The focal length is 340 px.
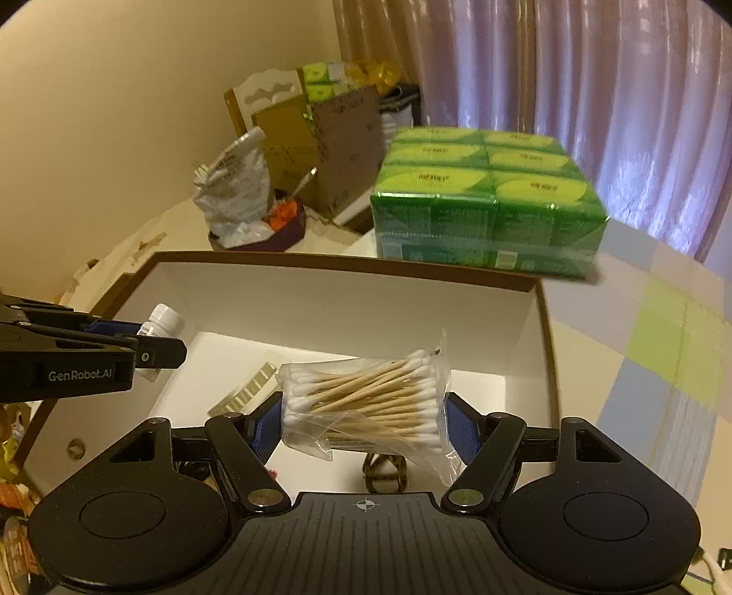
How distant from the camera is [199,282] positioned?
0.971ft

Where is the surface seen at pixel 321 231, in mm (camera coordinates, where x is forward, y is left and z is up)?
(988, 124, 252)

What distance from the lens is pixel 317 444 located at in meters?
0.123

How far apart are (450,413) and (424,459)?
0.021m

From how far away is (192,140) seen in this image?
123.7 cm

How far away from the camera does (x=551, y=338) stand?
0.171 m

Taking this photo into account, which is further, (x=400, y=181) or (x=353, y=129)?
(x=353, y=129)

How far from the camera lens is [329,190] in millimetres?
1043

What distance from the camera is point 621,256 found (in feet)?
1.214

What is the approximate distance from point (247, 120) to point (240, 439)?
1.311 meters

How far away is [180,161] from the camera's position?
1.249 meters

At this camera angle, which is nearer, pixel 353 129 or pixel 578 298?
pixel 578 298

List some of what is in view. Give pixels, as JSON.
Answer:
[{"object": "checked cloth", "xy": [664, 339]}]

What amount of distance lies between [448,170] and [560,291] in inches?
7.39

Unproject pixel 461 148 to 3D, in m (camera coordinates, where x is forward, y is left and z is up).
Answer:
(0.403, -0.130, 0.224)

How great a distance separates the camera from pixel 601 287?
338 millimetres

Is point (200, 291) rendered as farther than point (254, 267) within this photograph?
Yes

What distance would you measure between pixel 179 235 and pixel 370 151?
78.0 centimetres
